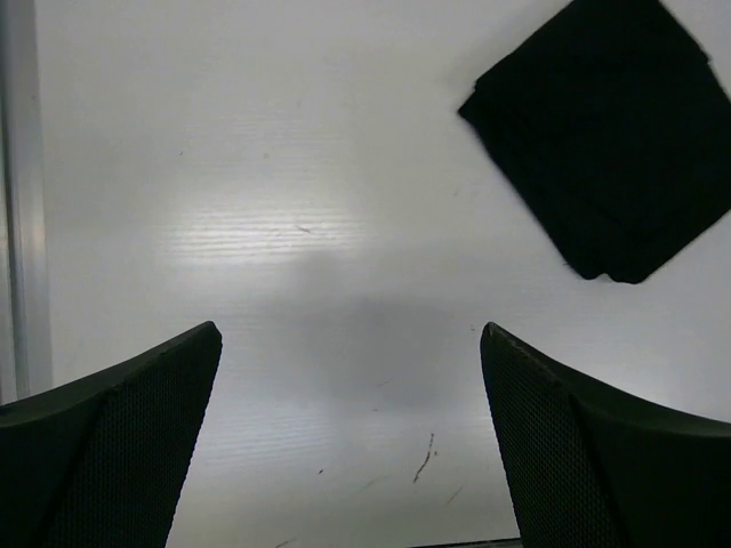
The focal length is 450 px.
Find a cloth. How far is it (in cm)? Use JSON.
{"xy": [602, 119], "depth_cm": 33.7}
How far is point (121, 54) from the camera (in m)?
0.30
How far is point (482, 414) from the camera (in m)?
0.34
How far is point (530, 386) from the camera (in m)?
0.10
